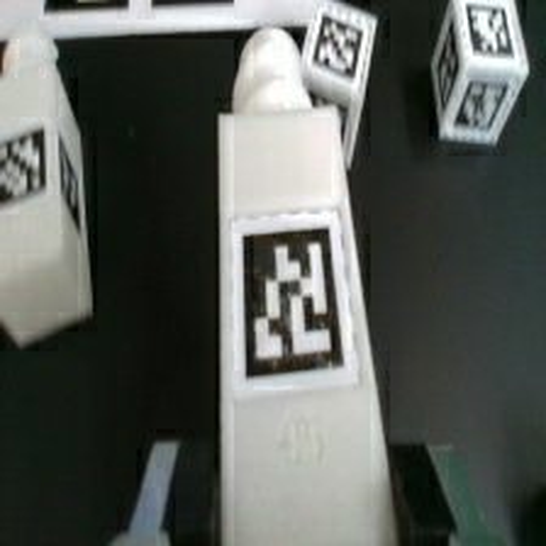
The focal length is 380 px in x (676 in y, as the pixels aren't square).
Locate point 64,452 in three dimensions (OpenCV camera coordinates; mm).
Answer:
(-85, 41, 154)

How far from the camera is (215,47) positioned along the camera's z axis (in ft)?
0.72

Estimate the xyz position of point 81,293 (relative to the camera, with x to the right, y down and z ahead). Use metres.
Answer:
(-0.083, 0.006, 0.164)

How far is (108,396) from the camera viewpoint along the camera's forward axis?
162 mm

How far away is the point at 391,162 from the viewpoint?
0.20 m

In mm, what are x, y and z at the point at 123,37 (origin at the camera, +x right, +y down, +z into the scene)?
(-87, -74, 220)

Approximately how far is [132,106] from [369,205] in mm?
128

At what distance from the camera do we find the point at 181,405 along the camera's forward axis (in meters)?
0.16

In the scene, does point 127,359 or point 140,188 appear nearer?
point 127,359

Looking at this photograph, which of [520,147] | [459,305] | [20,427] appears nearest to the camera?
[20,427]

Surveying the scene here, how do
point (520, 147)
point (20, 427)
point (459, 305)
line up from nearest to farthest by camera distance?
point (20, 427)
point (459, 305)
point (520, 147)

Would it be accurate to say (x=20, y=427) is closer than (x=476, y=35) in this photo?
Yes

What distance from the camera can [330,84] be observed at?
0.18 metres

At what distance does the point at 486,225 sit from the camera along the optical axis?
19.3 cm

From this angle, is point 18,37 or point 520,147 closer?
point 18,37

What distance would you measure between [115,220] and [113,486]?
71 mm

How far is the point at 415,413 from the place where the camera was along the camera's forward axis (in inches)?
6.48

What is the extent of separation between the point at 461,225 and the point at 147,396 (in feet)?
0.51

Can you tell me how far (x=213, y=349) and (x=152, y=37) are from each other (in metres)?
0.12

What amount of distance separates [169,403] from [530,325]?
0.537ft

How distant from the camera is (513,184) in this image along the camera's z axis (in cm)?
20.0

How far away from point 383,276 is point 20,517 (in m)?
0.16

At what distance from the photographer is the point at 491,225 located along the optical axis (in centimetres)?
19.3
